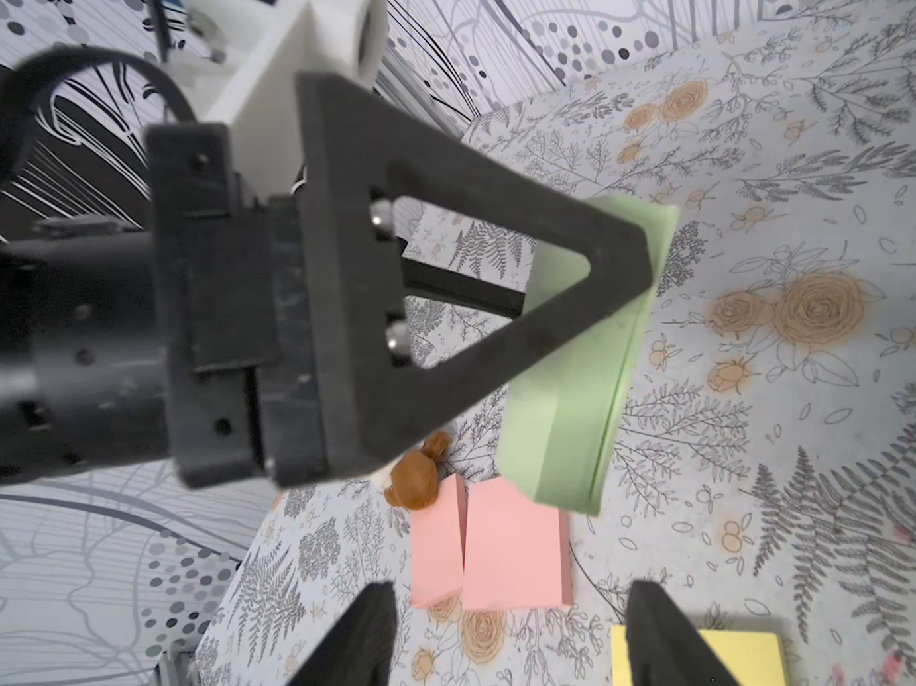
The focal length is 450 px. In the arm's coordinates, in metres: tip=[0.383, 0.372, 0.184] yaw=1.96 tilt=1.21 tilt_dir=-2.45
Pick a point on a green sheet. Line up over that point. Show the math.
Green sheet: pixel (567, 394)
Going straight down, the gripper lands at: (737, 664)
Offset right in the image ≈ 0.017 m, after correcting for the viewing angle (in raw pixels, the point is left of the landing spot)
Offset up in the image ≈ 0.043 m
Image right, in the arm's axes = (cos(yaw), sin(yaw)) = (cos(1.96), sin(1.96)) = (-0.379, 0.925)
Image up, in the arm's axes = (-sin(yaw), cos(yaw)) = (-0.925, -0.379)
Move = offset right · image right + offset up · image up = 0.017 · (-0.379, 0.925) + 0.043 · (-0.925, -0.379) = (-0.046, -0.001) m
Target = tip + move = (0.383, 0.372) + (-0.046, -0.001) = (0.337, 0.371) m
Distance to move = √((-0.046)² + (-0.001)²) = 0.046 m
Already lined up (within 0.02 m)? 0.046 ≥ 0.02, so no
